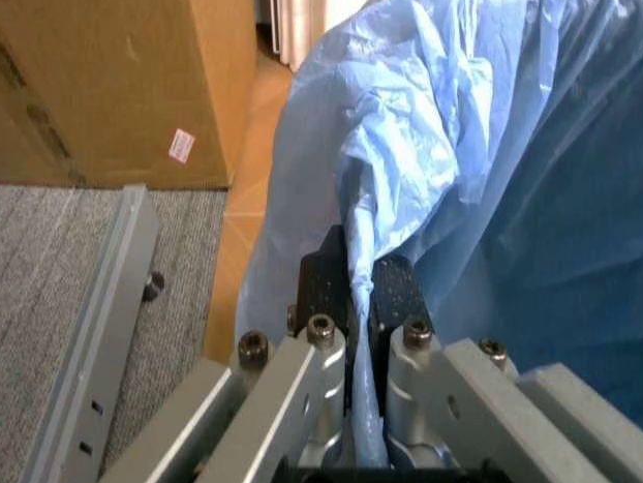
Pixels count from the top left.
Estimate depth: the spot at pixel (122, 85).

469 mm

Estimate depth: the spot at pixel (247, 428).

64 mm

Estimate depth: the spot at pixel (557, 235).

215 mm

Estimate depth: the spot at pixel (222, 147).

544 mm

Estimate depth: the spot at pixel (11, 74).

457 mm

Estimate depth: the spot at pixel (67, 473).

310 mm

